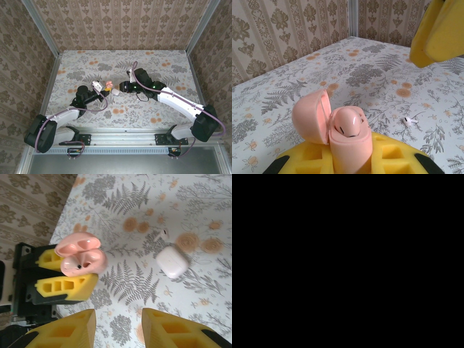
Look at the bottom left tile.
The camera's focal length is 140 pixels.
Question: Estimate the left/right move needed to align the gripper with the white case at x=173, y=261.
Answer: 102 millimeters right

Question: fingertips to the white case at x=173, y=261, forward component along the gripper's pointing direction only?
Answer: 163 millimeters

